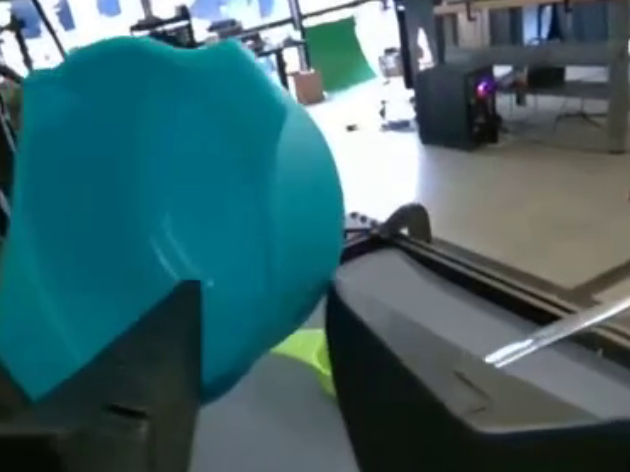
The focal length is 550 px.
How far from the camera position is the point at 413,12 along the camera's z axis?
4.09 metres

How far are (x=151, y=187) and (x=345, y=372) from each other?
0.05 m

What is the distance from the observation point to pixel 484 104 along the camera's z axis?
3619 millimetres

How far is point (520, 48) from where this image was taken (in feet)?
11.38

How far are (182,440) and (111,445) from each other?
32 mm

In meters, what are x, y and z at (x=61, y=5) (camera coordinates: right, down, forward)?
(-2.050, -1.878, 4.192)

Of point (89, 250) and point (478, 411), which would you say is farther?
point (89, 250)

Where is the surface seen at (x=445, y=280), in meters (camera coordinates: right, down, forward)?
(0.127, 0.045, 0.587)

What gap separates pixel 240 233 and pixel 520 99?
430.2cm

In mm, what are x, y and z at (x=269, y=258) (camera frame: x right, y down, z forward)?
(-9, 4, 105)

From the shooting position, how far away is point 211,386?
108 millimetres

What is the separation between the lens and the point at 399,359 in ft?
0.26

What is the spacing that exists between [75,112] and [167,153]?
0.02m

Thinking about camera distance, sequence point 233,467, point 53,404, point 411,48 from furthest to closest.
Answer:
point 411,48, point 233,467, point 53,404

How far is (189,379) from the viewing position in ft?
0.26

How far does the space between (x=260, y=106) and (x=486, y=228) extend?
2.62 m

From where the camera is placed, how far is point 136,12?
14.530 feet

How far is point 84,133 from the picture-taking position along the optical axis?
112 mm

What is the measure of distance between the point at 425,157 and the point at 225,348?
375.7cm

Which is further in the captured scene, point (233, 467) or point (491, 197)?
point (491, 197)

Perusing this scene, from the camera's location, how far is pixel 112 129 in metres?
0.11

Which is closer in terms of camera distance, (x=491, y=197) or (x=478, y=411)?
(x=478, y=411)

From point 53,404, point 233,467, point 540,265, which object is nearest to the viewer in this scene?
point 53,404
